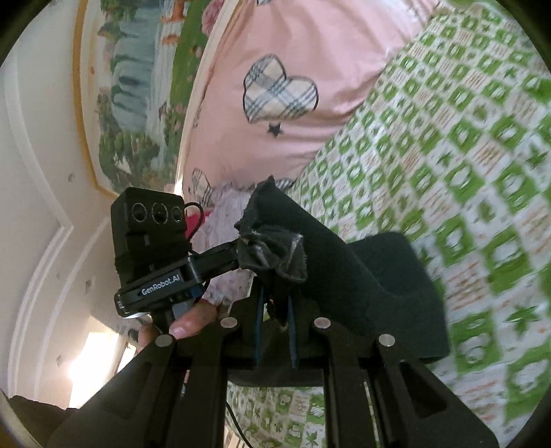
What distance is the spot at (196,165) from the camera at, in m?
0.731 metres
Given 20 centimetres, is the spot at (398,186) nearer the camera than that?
no
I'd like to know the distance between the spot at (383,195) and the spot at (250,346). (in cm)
29.4 centimetres
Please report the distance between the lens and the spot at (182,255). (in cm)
20.2 centimetres
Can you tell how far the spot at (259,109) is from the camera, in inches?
18.5 inches
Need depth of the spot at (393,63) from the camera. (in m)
0.294 metres
